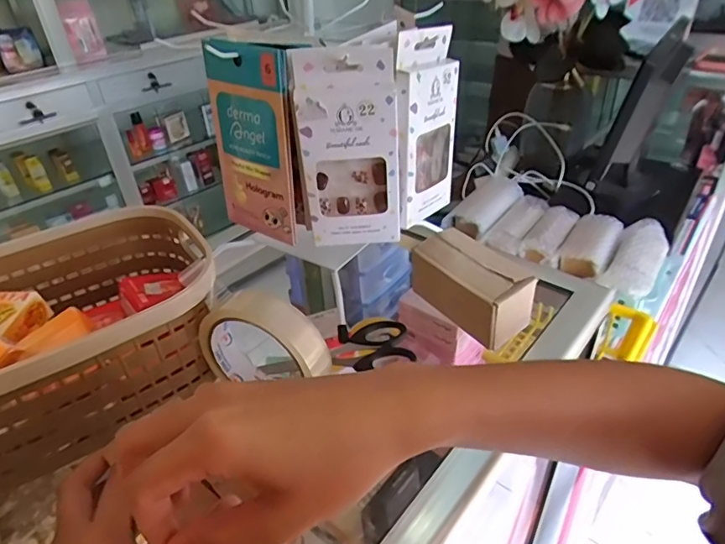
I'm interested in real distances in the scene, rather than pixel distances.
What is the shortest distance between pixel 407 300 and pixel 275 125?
25.4cm

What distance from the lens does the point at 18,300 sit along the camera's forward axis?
364 mm

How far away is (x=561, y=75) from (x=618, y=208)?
30.7cm

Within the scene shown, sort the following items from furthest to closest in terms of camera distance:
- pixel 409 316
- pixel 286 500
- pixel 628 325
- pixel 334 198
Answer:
pixel 628 325, pixel 409 316, pixel 334 198, pixel 286 500

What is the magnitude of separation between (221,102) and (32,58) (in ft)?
5.035

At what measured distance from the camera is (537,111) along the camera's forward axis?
1.153 metres

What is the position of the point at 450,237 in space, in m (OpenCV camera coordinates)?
(0.079, -0.031, 0.453)

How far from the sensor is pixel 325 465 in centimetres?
20.4

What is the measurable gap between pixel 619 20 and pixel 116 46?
5.172 feet

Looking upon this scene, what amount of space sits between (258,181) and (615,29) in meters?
0.968

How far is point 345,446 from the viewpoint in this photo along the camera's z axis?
0.671 ft

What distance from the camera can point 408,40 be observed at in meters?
0.351

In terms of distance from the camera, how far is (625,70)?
1009mm

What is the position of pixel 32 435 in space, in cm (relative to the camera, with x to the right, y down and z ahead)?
(-20.4, 10.1, 31.2)

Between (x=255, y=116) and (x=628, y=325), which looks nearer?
(x=255, y=116)

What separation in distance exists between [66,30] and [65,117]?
0.310 metres

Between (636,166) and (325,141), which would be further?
(636,166)

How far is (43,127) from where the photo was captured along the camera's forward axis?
1416 millimetres

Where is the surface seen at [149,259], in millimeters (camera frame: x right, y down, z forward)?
(-192, -11, 455)

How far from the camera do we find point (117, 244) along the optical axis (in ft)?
1.437

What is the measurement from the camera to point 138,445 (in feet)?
0.712

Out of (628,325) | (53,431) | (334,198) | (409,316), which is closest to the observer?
(53,431)

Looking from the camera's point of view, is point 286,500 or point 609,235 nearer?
point 286,500
